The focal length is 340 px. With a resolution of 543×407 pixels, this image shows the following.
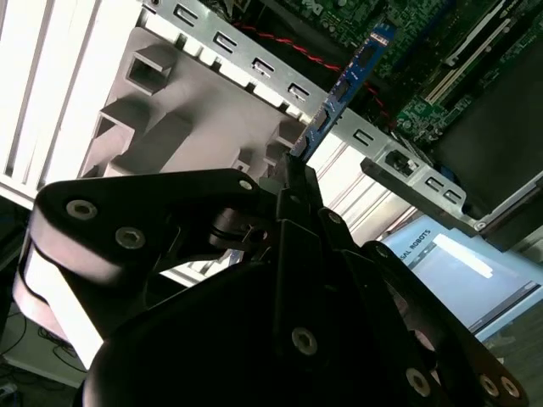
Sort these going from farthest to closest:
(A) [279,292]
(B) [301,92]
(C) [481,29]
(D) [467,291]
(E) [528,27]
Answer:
(D) [467,291], (E) [528,27], (C) [481,29], (B) [301,92], (A) [279,292]

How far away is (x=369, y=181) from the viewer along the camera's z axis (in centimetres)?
38.9

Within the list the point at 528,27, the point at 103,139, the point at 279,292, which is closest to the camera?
the point at 279,292

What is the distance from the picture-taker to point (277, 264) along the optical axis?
0.274 feet

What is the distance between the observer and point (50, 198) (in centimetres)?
7.3

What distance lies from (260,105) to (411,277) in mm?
269

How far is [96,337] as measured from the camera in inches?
2.53

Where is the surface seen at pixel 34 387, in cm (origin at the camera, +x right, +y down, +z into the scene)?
(-152.5, 120.0, 214.9)

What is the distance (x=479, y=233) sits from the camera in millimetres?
220

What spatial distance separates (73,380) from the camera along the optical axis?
1.936m

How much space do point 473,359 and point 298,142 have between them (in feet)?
0.360

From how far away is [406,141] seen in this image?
1.076ft

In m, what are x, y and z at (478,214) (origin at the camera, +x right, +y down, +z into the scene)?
(0.137, 0.009, 0.219)

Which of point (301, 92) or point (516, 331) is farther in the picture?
point (516, 331)

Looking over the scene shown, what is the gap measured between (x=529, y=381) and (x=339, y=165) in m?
2.365

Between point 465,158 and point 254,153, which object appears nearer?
point 465,158

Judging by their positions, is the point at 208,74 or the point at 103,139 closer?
the point at 208,74

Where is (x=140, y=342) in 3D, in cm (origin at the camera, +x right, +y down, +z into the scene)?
(-2.2, 2.4, 5.7)

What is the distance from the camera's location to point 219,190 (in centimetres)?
10.3

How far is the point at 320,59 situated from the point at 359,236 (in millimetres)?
297

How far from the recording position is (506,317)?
1.535 ft

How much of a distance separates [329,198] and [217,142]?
0.147m

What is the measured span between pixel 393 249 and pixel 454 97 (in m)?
0.177
